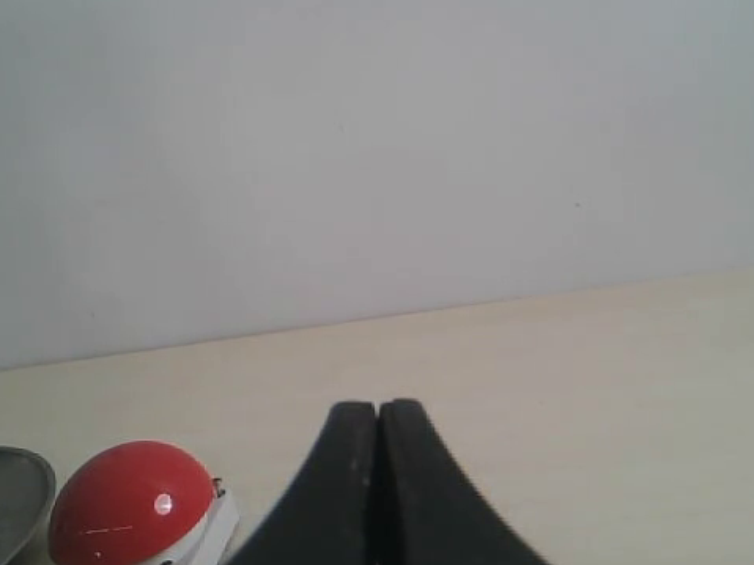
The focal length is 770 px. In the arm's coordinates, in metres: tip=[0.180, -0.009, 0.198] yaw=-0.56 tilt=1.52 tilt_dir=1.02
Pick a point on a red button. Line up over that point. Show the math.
Red button: pixel (136, 499)
Going straight down, the gripper lands: below the image
Gap right in the image ≈ -0.155 m
Gap up in the image ≈ 0.226 m
Image right, in the arm's axes = (cos(yaw), sin(yaw)) = (cos(-0.56), sin(-0.56)) = (0.847, -0.531)
Image up, in the arm's axes = (-sin(yaw), cos(yaw)) = (0.531, 0.847)
Move = gap right × image right + gap up × image up = -0.155 × (0.847, -0.531) + 0.226 × (0.531, 0.847) = (-0.011, 0.274) m
Goal = tip + move = (0.180, -0.009) + (-0.011, 0.274) = (0.169, 0.265) m
Distance to move = √((-0.011)² + 0.274²) = 0.274 m
Lined up before moving (within 0.02 m)? 0.274 ≥ 0.02, so no
